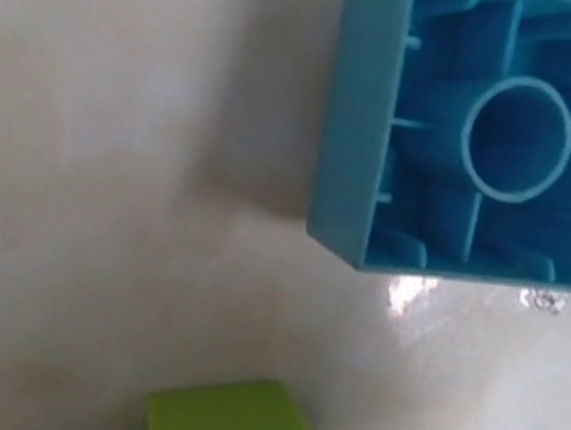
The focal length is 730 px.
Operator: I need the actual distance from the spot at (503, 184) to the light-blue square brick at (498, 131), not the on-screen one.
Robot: I'd say 9 millimeters.
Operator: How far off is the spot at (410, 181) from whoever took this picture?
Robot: 94 millimeters.
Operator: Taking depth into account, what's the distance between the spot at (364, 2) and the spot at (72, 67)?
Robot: Approximately 36 millimeters.
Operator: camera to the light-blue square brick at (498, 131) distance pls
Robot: I'd say 89 millimeters.
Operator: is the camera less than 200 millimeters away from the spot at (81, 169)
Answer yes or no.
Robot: yes
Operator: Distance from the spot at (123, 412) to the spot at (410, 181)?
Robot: Roughly 49 millimeters in a straight line.
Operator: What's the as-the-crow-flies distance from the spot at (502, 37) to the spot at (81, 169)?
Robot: About 52 millimeters.
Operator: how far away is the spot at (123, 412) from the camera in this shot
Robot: Around 97 millimeters.
